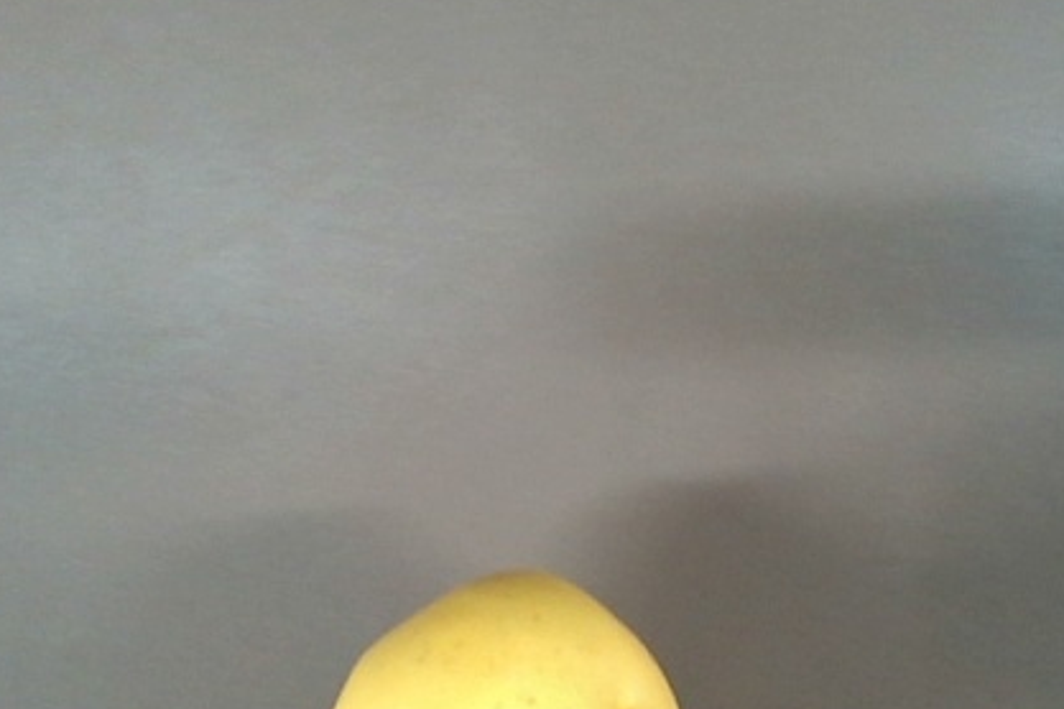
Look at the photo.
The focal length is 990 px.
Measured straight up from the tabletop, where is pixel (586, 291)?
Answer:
About 0 millimeters
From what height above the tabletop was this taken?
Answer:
About 227 millimeters
